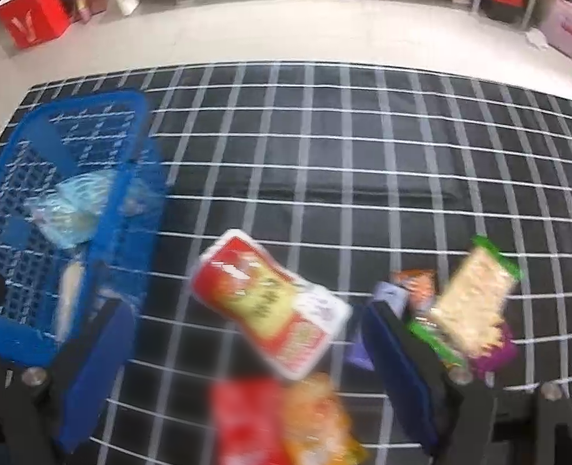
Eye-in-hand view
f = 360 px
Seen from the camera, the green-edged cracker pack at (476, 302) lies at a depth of 11.2 in.
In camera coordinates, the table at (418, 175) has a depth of 14.8 in.
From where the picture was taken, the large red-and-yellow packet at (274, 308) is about 12.0 in away.
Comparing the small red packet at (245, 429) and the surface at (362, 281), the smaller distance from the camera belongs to the small red packet at (245, 429).
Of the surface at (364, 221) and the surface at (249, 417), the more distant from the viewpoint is the surface at (364, 221).
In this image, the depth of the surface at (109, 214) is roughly 9.1 in.
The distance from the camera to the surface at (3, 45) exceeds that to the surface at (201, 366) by 50.7 in.
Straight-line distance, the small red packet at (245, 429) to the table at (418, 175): 12.3 in.
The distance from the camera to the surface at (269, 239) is 13.9 in.
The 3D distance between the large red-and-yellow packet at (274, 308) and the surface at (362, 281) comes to 3.4 in.
